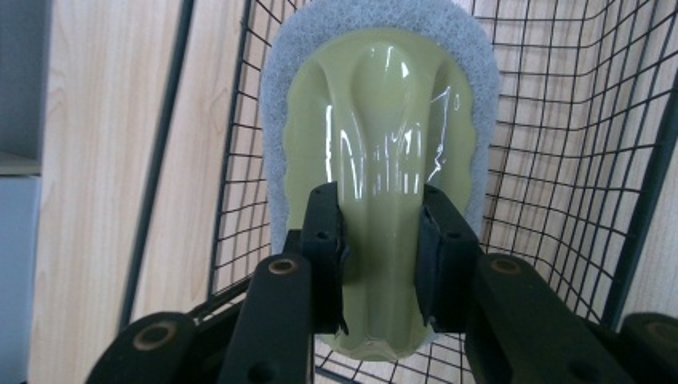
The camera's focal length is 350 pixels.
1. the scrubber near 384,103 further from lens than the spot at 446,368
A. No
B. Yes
A.
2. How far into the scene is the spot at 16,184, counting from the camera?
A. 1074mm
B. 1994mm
A.
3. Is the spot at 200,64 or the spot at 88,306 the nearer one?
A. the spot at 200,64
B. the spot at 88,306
A.
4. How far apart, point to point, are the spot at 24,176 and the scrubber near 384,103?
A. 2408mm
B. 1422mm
B.
